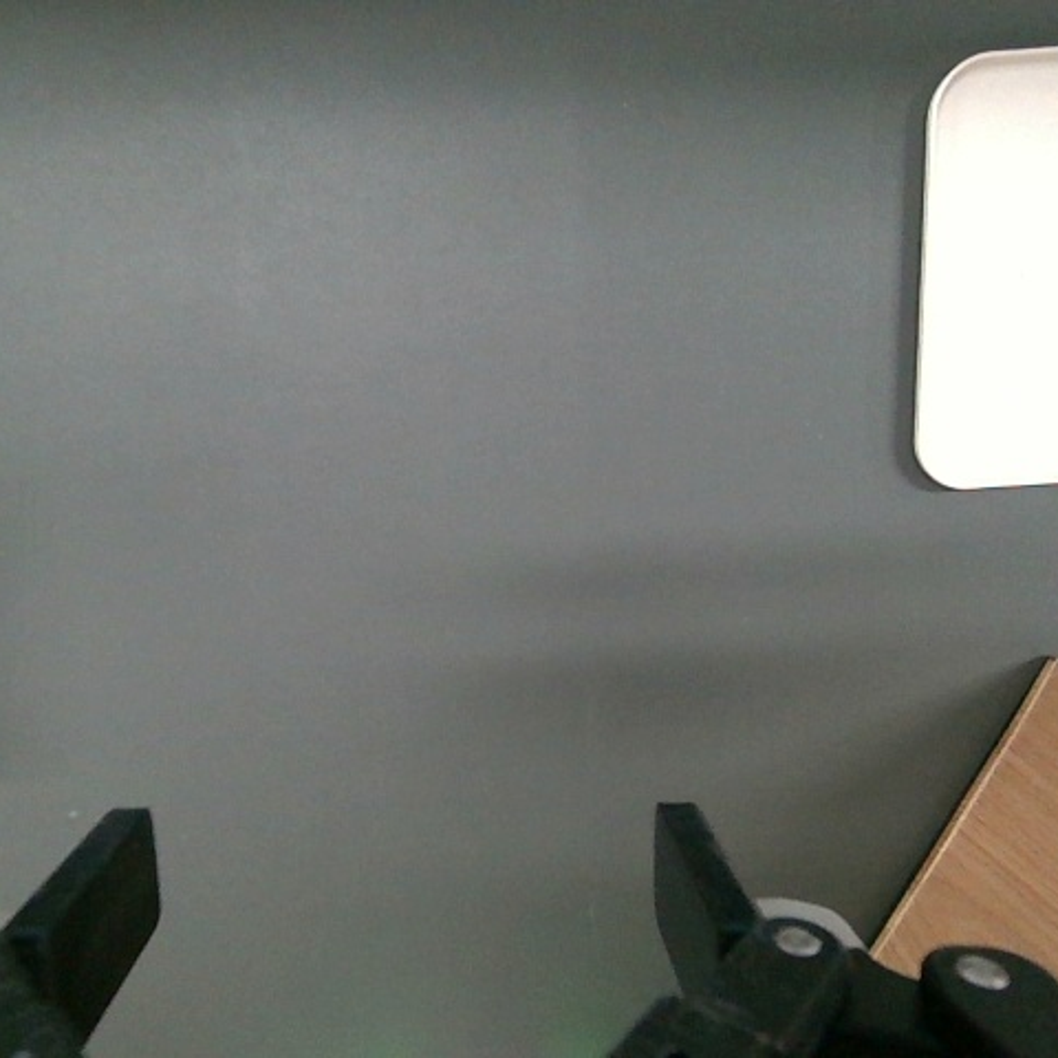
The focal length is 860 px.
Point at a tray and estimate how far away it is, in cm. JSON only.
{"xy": [1050, 265], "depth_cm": 53.8}
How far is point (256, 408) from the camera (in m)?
0.560
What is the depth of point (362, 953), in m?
0.646
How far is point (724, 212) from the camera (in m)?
0.534
